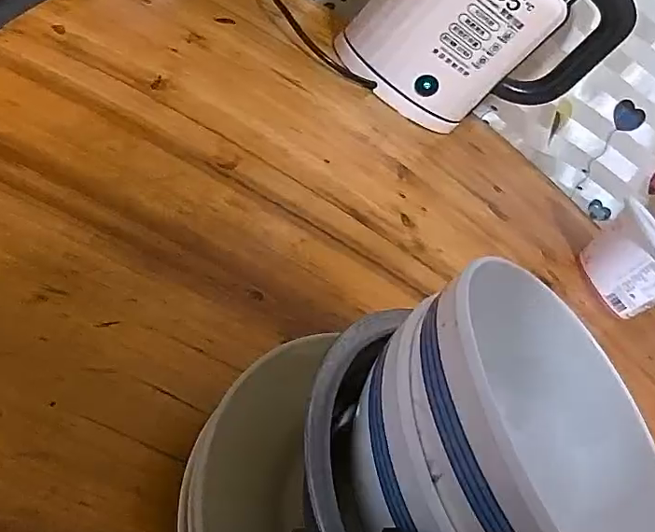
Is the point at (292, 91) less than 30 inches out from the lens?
Yes.
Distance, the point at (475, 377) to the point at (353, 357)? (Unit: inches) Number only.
1.9
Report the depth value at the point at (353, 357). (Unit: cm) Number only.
15.2
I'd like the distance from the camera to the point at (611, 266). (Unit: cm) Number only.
52.4
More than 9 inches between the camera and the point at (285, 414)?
No.
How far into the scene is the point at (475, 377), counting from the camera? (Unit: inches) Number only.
4.3
